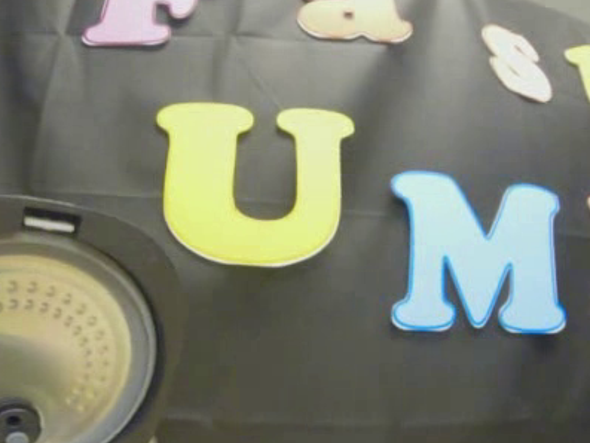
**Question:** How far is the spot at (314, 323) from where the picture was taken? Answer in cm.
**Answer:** Approx. 80.1 cm

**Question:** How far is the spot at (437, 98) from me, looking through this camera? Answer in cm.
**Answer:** Approx. 95.9 cm

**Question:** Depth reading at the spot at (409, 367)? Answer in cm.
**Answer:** Approx. 80.1 cm

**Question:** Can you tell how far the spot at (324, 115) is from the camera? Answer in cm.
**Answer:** Approx. 91.0 cm

